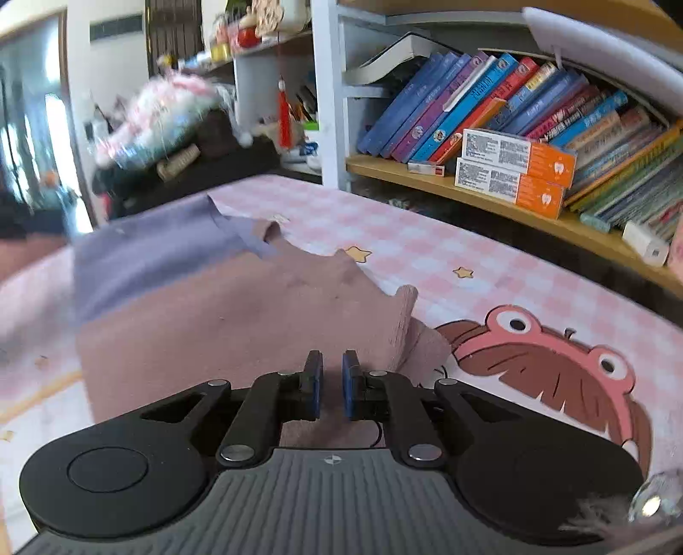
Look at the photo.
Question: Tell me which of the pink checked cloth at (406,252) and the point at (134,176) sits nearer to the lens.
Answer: The pink checked cloth at (406,252) is nearer the lens.

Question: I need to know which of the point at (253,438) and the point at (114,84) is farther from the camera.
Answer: It's the point at (114,84).

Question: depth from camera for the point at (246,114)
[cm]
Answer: About 75.6 centimetres.

